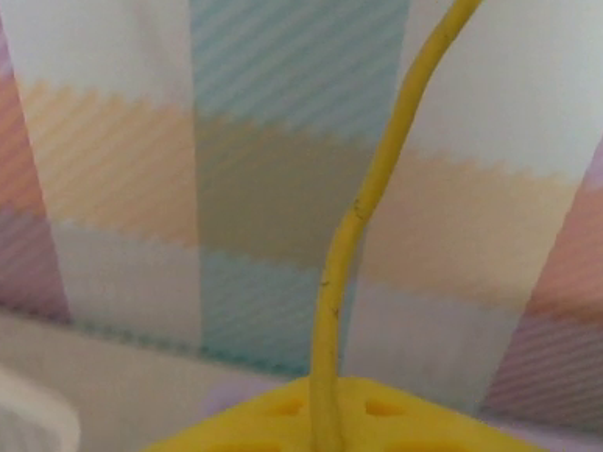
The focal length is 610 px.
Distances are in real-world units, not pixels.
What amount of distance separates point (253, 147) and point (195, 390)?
0.156 m

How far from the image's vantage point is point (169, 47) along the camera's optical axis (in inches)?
10.19

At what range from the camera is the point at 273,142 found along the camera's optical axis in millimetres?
280

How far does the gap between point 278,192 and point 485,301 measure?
0.122 meters

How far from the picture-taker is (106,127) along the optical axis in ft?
0.969

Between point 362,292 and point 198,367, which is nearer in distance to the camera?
point 362,292

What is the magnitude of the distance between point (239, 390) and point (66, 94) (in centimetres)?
15.8

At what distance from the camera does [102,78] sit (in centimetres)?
27.7

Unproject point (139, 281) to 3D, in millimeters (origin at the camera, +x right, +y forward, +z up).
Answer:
(-94, 366, -32)

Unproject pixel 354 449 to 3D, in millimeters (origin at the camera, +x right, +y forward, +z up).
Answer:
(6, 71, -25)

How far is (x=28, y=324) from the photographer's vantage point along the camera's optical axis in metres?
0.392

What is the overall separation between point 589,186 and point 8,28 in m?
0.265

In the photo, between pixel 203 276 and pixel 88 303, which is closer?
pixel 203 276

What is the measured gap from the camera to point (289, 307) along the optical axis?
0.353 m

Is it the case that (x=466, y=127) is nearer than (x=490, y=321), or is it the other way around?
(x=466, y=127)

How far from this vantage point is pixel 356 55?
0.797 ft

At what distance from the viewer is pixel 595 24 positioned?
0.214m
